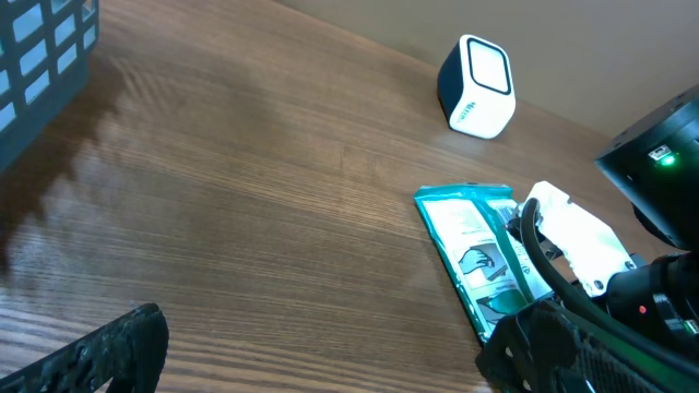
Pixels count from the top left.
I need to know if point (173, 317) is closer than 40 centimetres to the camera. True or false? -> true
Which one's nearer, point (284, 254) or point (383, 83)? -> I'd say point (284, 254).
Is point (588, 153) less than 30 centimetres from the camera? True or false? -> false
How distant is point (284, 254) from point (358, 171)? -> Approximately 13.2 centimetres.
Who's closer to the camera, point (153, 226) or point (358, 171)? -> Pretty sure it's point (153, 226).
